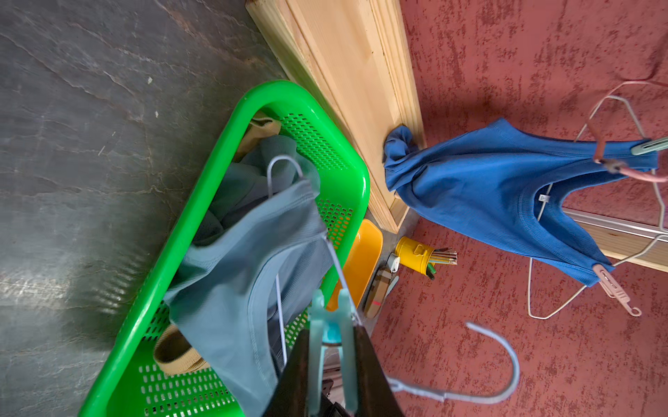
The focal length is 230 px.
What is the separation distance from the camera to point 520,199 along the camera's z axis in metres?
0.45

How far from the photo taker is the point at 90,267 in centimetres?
23.3

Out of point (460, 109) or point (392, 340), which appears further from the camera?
point (392, 340)

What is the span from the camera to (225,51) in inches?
10.73

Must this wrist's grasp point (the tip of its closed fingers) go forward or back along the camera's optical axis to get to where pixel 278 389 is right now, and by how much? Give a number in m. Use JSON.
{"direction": "back", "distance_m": 0.030}

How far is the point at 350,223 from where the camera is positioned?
40.3cm

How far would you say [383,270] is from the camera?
74.5 centimetres

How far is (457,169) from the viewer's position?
1.663 feet

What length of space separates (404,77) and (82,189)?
547 mm

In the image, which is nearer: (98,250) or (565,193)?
(98,250)

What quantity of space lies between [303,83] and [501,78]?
40.9 centimetres

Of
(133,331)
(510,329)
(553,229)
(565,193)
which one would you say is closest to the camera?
(133,331)

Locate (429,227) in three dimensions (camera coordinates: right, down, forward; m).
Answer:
(0.398, 0.079, 0.950)

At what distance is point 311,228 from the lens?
24.6cm

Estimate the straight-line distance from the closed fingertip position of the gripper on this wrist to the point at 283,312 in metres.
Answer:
0.24

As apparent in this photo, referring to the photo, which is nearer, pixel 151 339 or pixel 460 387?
pixel 151 339

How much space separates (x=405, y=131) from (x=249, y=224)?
0.52m

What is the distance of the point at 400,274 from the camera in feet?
3.09

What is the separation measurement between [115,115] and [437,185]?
0.56 metres

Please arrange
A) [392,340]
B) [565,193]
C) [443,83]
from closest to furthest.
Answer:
[565,193]
[443,83]
[392,340]

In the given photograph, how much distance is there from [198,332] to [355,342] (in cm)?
20.2

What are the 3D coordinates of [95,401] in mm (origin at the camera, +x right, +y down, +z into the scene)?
(-182, 140, 180)

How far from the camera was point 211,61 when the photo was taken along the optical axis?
26.5 cm

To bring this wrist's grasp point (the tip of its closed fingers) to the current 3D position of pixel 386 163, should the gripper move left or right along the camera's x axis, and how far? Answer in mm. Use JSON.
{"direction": "right", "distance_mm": 135}

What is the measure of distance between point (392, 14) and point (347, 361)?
1.681 ft

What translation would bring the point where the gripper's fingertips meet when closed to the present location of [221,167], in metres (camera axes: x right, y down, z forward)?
(-0.096, -0.083, 0.111)

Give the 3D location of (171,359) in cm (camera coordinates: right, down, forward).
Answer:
(-17.6, 15.7, 25.7)
